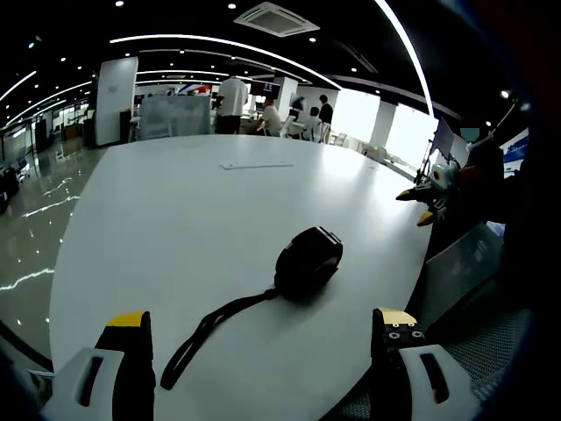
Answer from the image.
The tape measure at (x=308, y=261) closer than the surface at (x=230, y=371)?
no

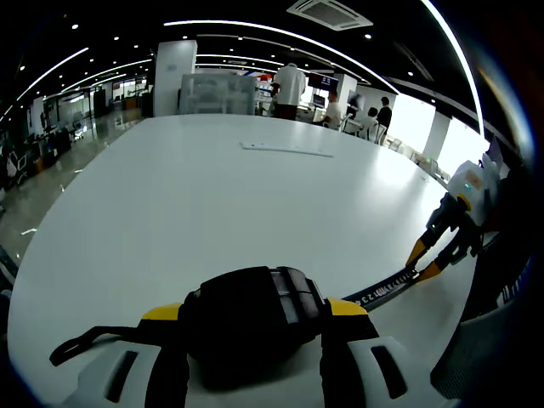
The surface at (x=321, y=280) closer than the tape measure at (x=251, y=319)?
no

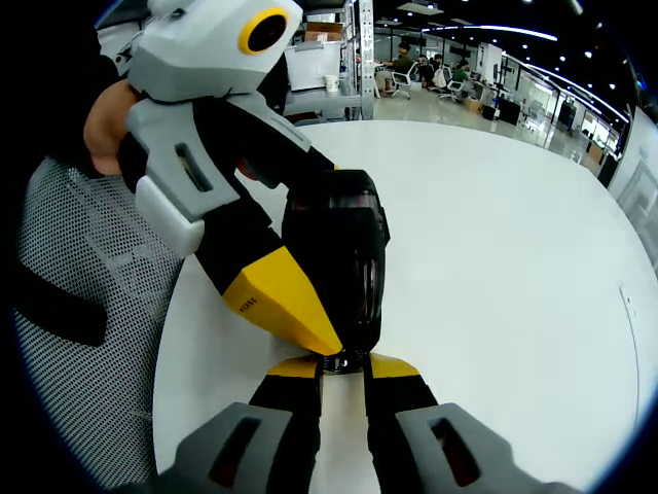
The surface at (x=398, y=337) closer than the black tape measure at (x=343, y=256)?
no

